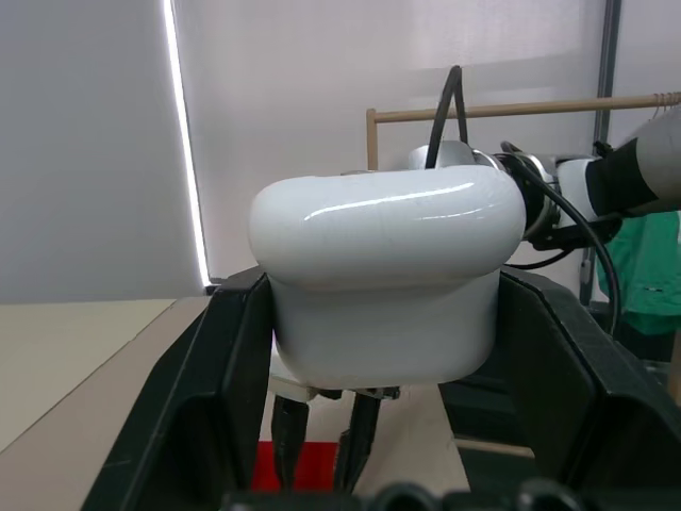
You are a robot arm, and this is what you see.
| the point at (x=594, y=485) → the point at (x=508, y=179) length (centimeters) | 5.3 |
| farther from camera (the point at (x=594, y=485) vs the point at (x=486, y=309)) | point at (x=486, y=309) |
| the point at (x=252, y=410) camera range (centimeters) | 7.4 |
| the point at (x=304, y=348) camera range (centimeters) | 9.3 |
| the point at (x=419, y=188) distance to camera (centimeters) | 7.8 |
